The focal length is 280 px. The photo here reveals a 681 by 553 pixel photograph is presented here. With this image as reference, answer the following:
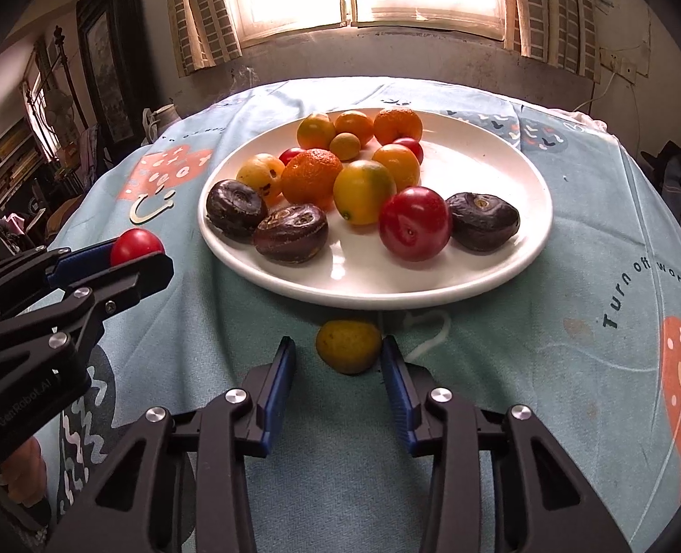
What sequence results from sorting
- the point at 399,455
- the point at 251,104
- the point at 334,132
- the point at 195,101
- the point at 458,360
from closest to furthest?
the point at 399,455
the point at 458,360
the point at 334,132
the point at 251,104
the point at 195,101

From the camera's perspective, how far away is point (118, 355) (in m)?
0.133

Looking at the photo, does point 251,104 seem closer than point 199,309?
No

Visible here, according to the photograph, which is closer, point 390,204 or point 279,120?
point 390,204

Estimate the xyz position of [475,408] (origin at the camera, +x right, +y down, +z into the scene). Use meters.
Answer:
(0.042, 0.042, 0.072)

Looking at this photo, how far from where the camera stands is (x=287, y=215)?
14.7 centimetres

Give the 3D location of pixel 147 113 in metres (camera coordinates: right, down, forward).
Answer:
(-0.851, -0.719, 0.824)

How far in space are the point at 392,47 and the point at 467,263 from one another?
3.207 ft

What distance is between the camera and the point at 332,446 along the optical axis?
9.9cm

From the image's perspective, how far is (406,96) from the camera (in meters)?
0.377

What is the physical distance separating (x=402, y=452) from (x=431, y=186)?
18.0 centimetres

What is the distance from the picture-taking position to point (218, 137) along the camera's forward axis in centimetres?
31.1

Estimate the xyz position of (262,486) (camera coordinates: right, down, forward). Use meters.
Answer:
(-0.033, 0.089, 0.088)

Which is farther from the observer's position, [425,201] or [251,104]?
[251,104]

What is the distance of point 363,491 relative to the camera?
0.085m

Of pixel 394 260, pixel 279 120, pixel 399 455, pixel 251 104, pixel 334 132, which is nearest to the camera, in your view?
pixel 399 455

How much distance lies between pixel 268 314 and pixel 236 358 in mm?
29

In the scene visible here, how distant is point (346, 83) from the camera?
1.489ft

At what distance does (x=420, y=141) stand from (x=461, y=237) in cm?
14.9

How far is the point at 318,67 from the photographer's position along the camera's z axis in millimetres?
832

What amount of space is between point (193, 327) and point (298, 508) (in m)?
0.113

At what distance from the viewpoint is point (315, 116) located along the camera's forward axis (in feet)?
0.733

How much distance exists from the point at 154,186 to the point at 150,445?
0.311m
